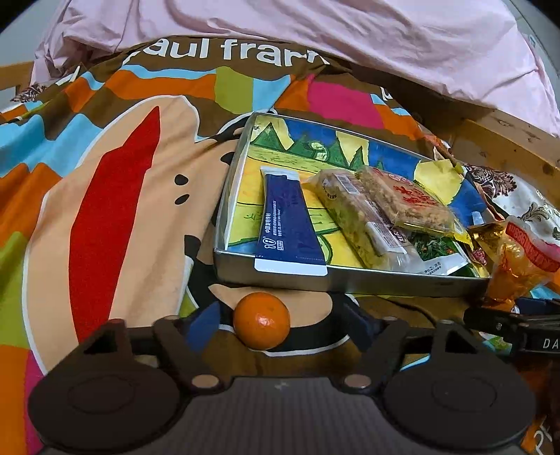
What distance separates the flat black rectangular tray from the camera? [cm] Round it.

can't see any flat black rectangular tray

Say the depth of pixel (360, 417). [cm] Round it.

4 centimetres

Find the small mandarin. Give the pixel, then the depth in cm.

(261, 320), 13 centimetres

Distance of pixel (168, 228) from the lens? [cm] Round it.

17 centimetres

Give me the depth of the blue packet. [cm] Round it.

18 centimetres

